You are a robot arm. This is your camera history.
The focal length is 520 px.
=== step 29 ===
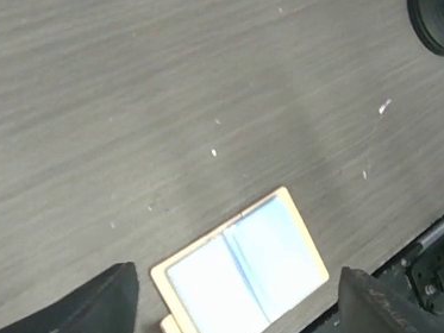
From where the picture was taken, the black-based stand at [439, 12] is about 0.65 m away.
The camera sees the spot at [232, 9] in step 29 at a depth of 0.51 m.
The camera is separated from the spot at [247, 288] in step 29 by 0.46 m.
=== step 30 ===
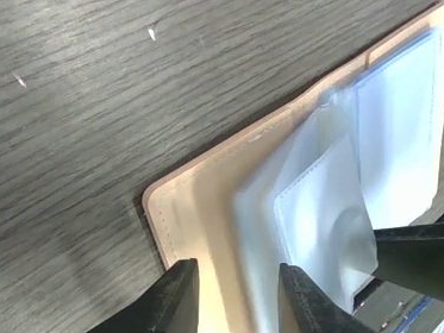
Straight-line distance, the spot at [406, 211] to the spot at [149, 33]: 0.18 m.
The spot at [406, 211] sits 0.26 m from the camera.
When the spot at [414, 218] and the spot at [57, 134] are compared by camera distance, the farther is the spot at [414, 218].
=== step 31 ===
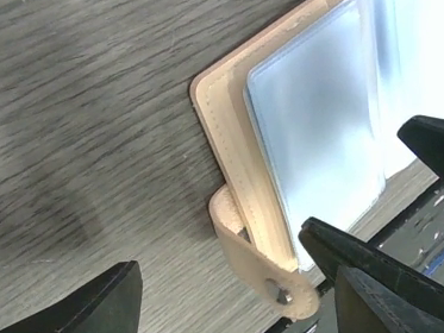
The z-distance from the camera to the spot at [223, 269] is 0.19 m.
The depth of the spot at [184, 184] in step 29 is 0.45 m.
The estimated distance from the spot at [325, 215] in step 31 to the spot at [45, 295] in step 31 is 0.11 m.
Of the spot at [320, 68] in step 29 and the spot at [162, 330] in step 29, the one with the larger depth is the spot at [320, 68] in step 29.
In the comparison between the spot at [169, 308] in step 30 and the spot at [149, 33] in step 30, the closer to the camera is the spot at [169, 308] in step 30.
